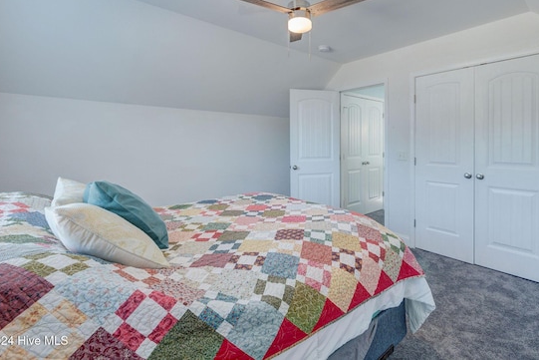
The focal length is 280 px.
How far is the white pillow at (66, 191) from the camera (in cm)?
142.9
